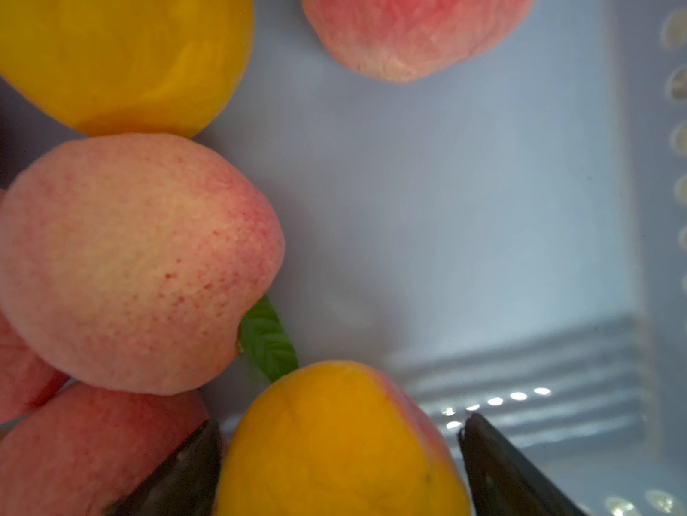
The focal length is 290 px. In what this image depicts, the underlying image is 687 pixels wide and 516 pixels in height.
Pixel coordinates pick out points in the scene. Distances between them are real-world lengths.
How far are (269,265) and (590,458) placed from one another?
0.516ft

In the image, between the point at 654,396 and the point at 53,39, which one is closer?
the point at 53,39

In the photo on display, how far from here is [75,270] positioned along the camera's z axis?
2.55 inches

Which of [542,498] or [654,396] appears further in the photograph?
[654,396]

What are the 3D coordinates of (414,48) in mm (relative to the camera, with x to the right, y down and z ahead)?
(17, -47, 71)

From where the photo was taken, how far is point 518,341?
0.392 feet

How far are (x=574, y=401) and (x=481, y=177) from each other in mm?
97

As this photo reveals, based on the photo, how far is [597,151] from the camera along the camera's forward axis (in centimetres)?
10.9

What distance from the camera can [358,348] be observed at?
0.124 metres

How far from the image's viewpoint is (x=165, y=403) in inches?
3.48

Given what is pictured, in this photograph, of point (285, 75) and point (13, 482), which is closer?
point (13, 482)

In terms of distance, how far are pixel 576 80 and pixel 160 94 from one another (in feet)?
0.449

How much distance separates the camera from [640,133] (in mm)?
101

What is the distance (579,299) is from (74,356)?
0.167 m

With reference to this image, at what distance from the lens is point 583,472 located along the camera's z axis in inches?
4.93

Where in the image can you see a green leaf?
(267, 345)

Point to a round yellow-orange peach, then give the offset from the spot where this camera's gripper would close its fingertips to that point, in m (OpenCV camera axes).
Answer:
(340,446), offset (-0.001, -0.015, -0.033)

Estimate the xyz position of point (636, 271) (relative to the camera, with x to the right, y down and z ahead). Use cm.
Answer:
(11.3, 0.5, 11.1)

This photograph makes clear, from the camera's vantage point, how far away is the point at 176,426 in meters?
0.087
